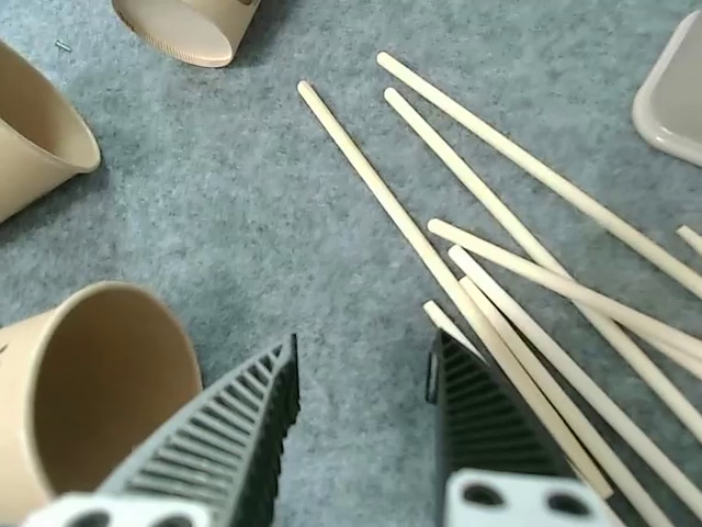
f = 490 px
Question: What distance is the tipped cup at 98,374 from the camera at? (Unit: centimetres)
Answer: 17.9 cm

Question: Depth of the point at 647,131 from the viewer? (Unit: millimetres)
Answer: 191 mm

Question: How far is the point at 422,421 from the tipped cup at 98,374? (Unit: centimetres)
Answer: 11.7 cm

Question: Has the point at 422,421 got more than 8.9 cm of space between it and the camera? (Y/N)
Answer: Y

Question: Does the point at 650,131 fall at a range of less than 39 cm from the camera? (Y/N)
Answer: Y

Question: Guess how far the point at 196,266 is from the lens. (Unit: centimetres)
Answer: 21.0 cm

